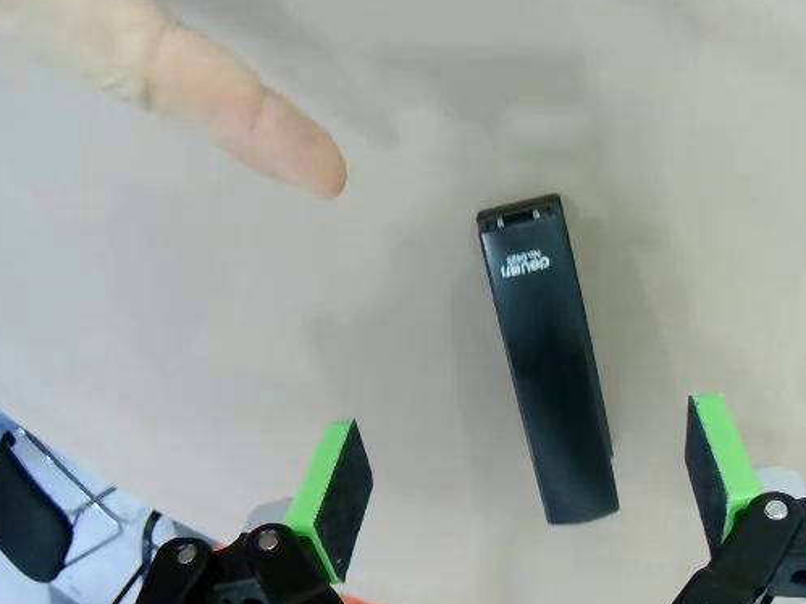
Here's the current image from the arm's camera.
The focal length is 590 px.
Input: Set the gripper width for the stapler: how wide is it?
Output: 1.1in.
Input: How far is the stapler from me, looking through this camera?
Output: 7.6in.
